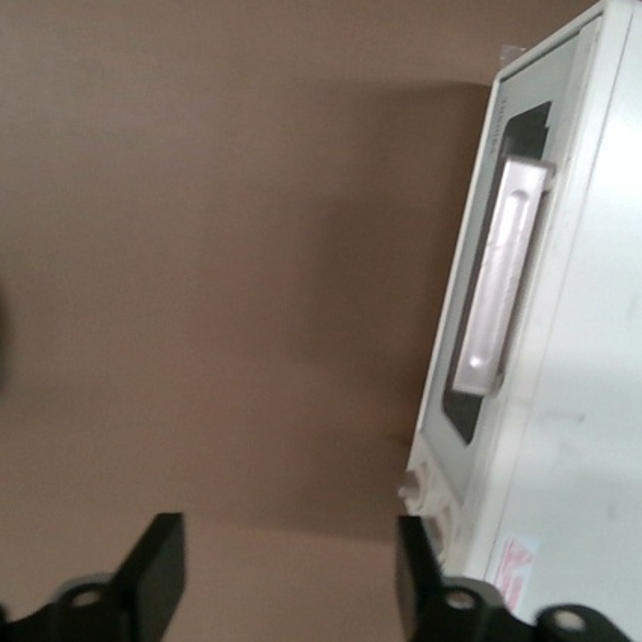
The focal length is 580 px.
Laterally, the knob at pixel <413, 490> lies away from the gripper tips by 6.8cm right.
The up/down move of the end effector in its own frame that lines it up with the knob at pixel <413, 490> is 10.7cm down.
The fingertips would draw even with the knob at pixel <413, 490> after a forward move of 28.5cm.
